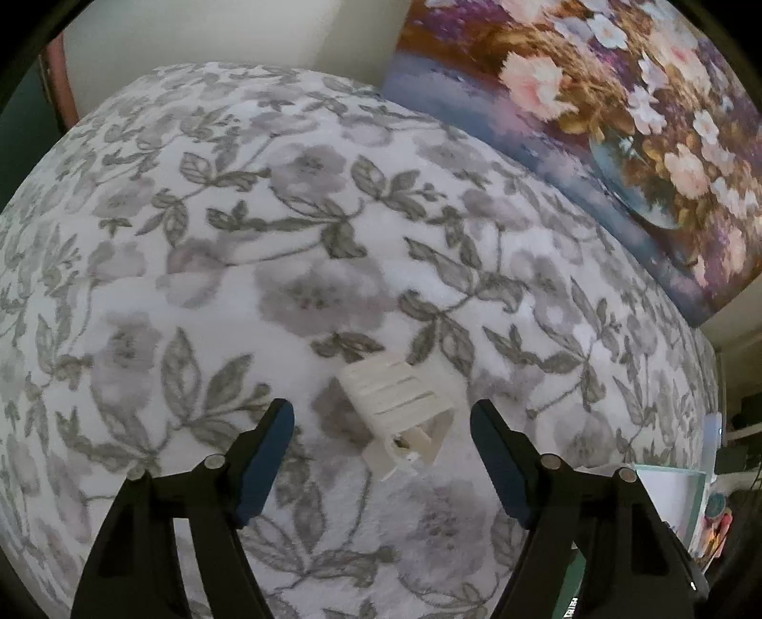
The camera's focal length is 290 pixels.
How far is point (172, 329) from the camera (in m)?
0.137
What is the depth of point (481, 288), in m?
0.187
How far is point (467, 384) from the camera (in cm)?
16.2
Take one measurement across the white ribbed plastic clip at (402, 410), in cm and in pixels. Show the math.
True span ~ 3.1 cm
Edges: (365, 423), (444, 397)
Span in the image = sqrt((444 - 365)**2 + (423 - 397)**2) = 83 px
